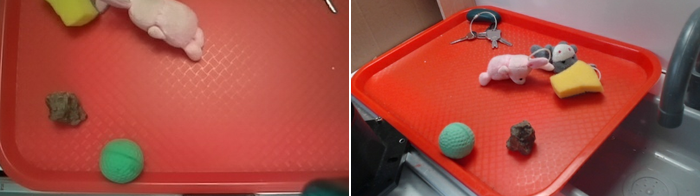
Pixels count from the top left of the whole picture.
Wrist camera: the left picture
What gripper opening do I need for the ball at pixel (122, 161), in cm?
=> roughly 3.8 centimetres
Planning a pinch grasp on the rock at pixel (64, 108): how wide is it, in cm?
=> roughly 2.9 centimetres
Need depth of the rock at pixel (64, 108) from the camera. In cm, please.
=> roughly 24.5 centimetres
